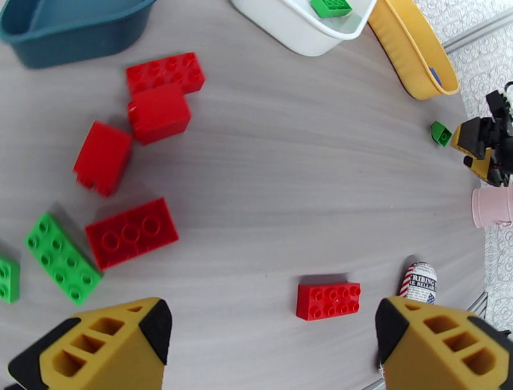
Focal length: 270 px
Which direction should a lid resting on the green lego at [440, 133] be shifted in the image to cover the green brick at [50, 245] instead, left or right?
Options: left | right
left
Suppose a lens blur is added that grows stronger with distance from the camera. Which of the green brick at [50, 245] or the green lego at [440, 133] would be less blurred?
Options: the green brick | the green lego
the green brick
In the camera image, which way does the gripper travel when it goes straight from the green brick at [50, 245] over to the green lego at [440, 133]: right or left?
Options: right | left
right
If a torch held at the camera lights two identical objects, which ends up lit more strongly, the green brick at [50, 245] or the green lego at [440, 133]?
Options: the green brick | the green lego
the green brick
